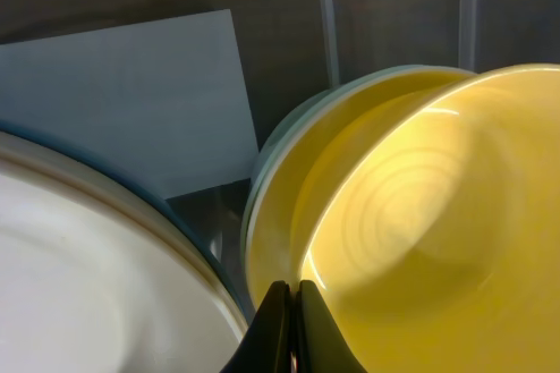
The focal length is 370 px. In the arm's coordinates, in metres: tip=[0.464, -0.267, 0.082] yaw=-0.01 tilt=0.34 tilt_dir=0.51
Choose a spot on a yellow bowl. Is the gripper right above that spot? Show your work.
Yellow bowl: at (460, 212)
Going straight down, the gripper lands at: (244, 196)
Gap right in the picture ≈ 0.081 m
Gap up in the picture ≈ 0.001 m
Picture right, in the arm's axes = (cos(yaw), sin(yaw)) = (cos(-0.01), sin(-0.01)) = (1.000, -0.010)
Picture up, in the arm's axes = (-sin(yaw), cos(yaw)) = (0.010, 1.000)
Move = gap right × picture right + gap up × picture up = 0.081 × (1.000, -0.010) + 0.001 × (0.010, 1.000) = (0.081, 0.000) m
Target = tip + move = (0.464, -0.267) + (0.081, 0.000) = (0.545, -0.267) m
Distance to move = √(0.081² + 0.000²) = 0.081 m
Lined up (within 0.02 m)? 0.081 ≥ 0.02, so no
